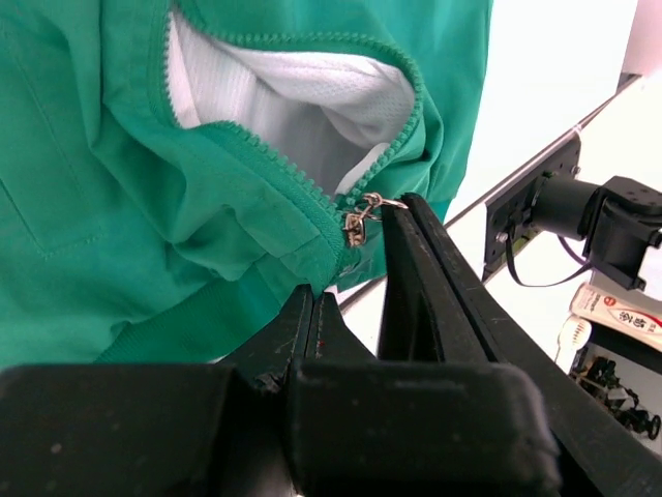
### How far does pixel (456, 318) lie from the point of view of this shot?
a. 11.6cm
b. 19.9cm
a

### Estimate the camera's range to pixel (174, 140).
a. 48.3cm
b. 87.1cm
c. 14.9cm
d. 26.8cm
c

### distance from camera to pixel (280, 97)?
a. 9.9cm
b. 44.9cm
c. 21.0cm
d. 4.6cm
c

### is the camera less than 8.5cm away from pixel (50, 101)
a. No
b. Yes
a

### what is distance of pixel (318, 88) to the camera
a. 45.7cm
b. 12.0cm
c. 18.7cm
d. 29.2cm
c

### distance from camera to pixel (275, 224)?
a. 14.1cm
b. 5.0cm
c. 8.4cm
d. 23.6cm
a

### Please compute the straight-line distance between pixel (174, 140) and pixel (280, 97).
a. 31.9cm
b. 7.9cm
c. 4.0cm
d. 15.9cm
b

